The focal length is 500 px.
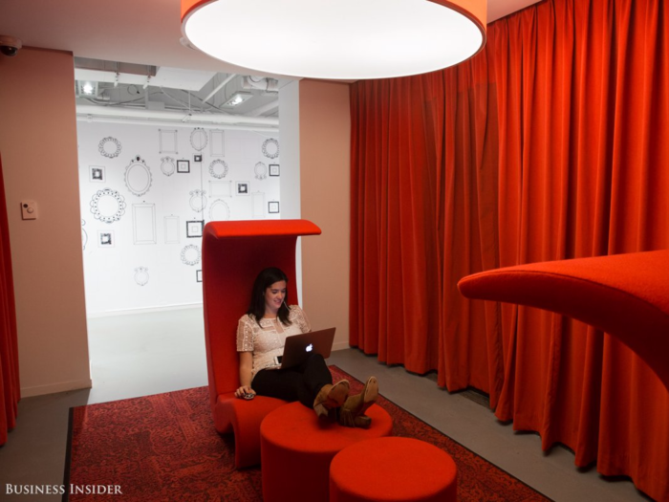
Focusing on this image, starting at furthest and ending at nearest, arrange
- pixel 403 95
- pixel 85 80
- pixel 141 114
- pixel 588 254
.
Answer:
pixel 141 114
pixel 85 80
pixel 403 95
pixel 588 254

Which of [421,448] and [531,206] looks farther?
[531,206]

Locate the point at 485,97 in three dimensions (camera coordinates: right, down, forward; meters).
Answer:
(0.94, -0.96, 3.16)

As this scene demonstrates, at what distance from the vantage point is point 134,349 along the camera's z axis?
4785 mm

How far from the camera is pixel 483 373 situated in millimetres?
3426

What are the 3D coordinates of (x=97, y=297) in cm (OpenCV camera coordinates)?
(-292, 58, 621)

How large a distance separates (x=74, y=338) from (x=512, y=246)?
314 centimetres

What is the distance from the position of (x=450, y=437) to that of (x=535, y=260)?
1.11 metres

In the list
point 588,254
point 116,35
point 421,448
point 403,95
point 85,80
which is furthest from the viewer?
point 85,80

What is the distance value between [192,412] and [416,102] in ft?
8.83

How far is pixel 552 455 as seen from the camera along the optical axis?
2650mm

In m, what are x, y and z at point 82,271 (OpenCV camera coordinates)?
(-1.87, 0.15, 3.73)

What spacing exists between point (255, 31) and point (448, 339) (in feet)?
8.51

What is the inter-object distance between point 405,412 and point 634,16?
2459 mm

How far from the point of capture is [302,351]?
269 centimetres

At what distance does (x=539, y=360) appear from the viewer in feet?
9.37

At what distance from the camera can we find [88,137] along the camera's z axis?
600 cm

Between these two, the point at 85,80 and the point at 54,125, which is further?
the point at 85,80

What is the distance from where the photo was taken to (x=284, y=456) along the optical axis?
2.02m

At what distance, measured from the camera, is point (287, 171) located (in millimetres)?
4598

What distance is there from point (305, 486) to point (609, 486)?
1.47 m

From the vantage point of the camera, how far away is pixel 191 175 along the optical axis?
260 inches

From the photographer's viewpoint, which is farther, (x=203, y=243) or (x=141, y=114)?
(x=141, y=114)
